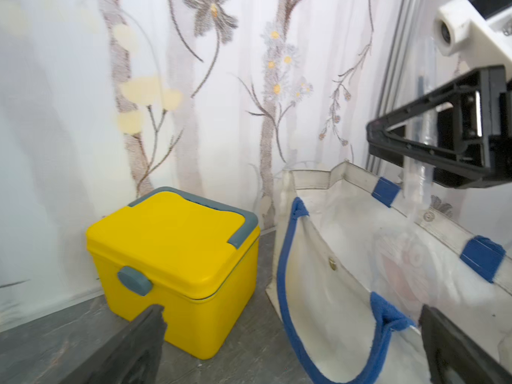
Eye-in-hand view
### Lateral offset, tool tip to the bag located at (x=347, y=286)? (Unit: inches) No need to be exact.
Right: 2 inches

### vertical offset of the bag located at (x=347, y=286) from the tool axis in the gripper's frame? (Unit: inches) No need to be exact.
Down: 4 inches

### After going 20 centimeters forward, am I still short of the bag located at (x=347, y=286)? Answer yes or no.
No

